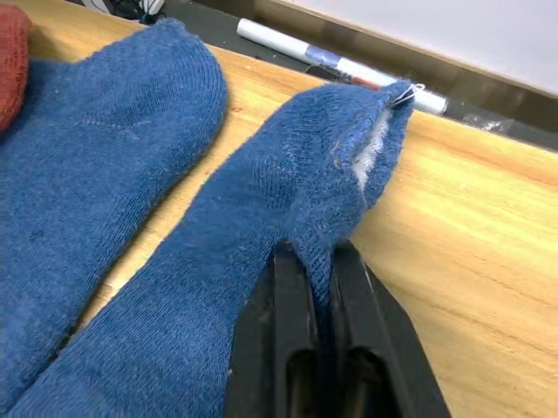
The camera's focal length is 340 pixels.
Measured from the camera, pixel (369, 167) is 11.0 cm away.
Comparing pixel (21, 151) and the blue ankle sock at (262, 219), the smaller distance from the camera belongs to the blue ankle sock at (262, 219).
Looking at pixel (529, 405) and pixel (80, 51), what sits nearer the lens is pixel (529, 405).
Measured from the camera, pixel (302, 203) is 9.1 cm away.
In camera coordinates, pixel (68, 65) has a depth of 14.6 cm.
